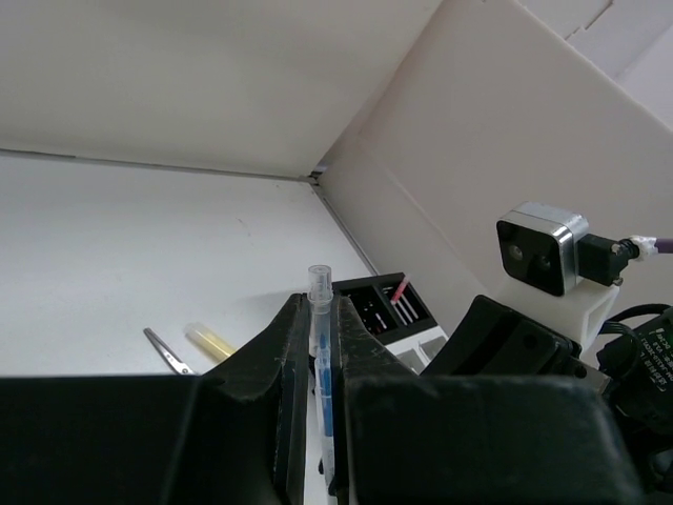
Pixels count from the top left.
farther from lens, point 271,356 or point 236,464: point 271,356
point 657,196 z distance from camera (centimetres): 62.8
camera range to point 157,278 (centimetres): 55.3
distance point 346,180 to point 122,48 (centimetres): 58.4
